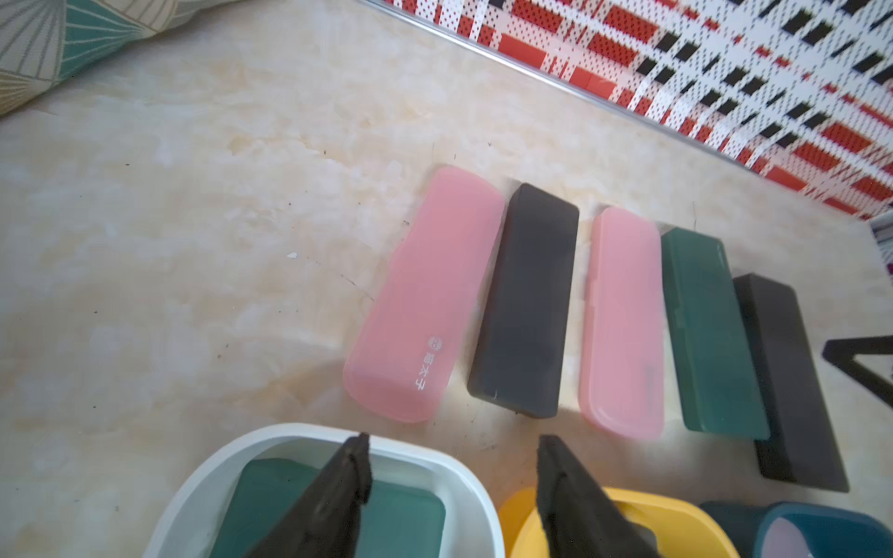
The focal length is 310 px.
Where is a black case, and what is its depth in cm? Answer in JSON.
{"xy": [516, 367], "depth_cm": 24.0}
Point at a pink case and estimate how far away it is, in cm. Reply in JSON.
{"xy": [398, 367], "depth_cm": 22.5}
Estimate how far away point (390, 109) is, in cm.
32.8
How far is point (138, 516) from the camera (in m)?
0.179
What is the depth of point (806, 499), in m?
0.295
